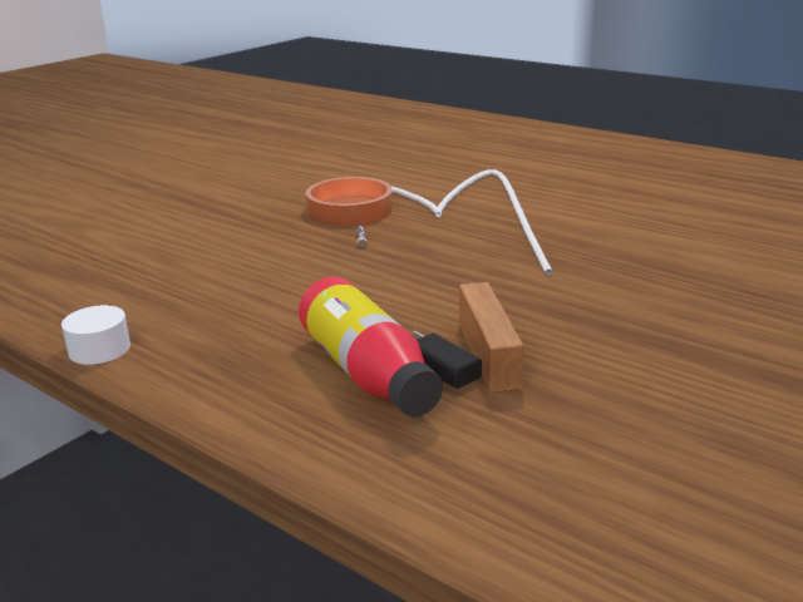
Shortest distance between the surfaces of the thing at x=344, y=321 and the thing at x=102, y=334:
0.122 metres
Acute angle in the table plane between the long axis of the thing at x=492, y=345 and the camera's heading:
8 deg
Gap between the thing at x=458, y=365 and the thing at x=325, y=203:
0.233 metres
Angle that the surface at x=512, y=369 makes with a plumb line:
0 deg
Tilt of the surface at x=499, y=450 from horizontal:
0 deg
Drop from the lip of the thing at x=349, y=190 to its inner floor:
0.018 metres
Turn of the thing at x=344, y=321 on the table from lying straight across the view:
62 deg
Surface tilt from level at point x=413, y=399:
90 deg
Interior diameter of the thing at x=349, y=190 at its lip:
0.075 metres
